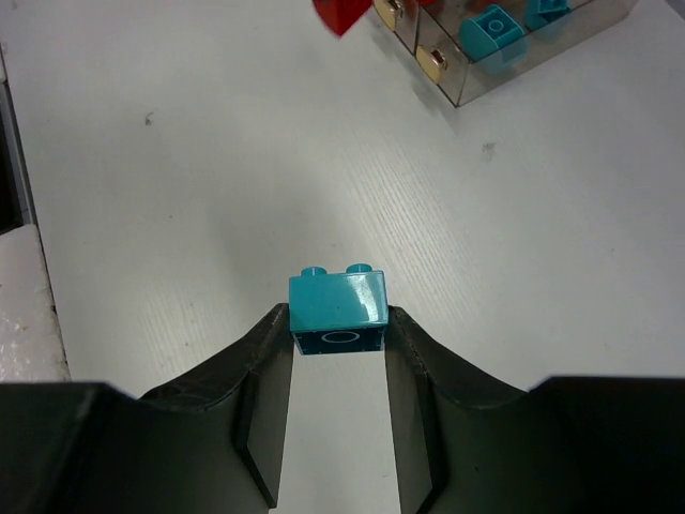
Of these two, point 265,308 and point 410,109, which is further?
point 410,109

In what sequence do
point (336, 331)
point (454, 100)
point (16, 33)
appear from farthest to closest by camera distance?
point (16, 33) > point (454, 100) > point (336, 331)

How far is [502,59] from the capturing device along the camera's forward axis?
39.1cm

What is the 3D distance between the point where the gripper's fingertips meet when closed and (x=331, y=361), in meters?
0.217

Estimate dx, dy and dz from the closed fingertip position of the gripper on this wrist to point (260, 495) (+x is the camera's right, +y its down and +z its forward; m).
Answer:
(-0.017, 0.030, -0.060)

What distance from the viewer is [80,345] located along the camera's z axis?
1.237ft

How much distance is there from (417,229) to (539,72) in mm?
217

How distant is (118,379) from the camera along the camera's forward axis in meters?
0.364

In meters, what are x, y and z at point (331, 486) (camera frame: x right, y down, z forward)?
(-0.006, 0.179, 0.324)

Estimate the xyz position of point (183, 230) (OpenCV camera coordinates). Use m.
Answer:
(-0.149, -0.024, 0.405)

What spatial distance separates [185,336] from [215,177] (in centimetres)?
15.8

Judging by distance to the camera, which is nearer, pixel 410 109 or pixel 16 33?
pixel 410 109

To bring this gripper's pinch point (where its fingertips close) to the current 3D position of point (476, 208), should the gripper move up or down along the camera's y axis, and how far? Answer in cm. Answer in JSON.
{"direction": "up", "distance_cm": 6.4}

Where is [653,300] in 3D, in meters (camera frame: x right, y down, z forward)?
(0.263, 0.038, 0.348)

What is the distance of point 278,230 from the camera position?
397mm

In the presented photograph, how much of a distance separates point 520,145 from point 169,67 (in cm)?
38.8

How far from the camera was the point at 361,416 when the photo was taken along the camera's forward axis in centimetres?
33.9

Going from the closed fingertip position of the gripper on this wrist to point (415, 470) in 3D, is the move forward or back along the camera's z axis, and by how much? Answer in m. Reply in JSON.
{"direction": "back", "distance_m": 0.065}

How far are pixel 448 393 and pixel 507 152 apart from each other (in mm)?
382

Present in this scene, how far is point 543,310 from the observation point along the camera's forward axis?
13.92 inches

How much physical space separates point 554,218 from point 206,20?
0.442 meters

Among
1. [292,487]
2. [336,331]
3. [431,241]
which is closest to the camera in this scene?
[336,331]

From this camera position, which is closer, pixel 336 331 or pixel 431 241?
pixel 336 331

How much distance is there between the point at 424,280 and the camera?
37.0 centimetres

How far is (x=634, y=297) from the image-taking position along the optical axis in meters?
0.351

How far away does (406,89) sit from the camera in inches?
17.18

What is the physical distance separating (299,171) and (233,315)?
0.496ft
